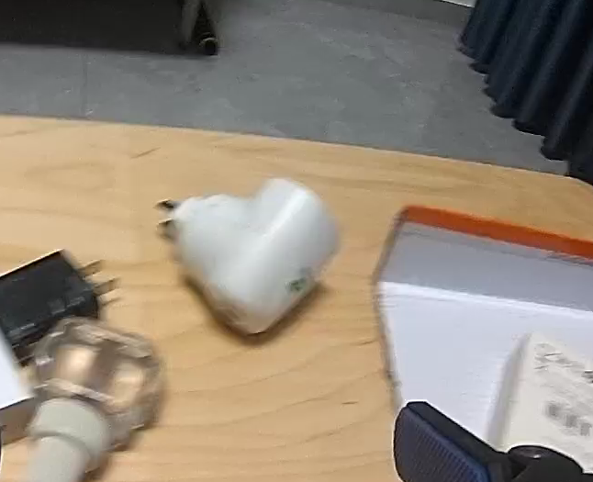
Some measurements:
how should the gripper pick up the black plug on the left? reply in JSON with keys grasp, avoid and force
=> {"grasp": "hold the black body by its sides", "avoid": "pressing on the metal prongs or knocking the items next to it", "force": "gentle to moderate"}
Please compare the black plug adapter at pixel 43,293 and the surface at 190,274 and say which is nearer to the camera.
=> the black plug adapter at pixel 43,293
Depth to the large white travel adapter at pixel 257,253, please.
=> 28.0 centimetres
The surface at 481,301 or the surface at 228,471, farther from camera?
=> the surface at 481,301
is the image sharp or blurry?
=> It's a bit blurry, with soft edges on the objects on the table.
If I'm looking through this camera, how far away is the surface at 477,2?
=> 159.1 centimetres
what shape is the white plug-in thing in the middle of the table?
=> It has a rounded, bent body with a wide cylindrical end and a narrower end carrying the prongs.
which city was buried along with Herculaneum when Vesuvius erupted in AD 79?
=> Pompeii
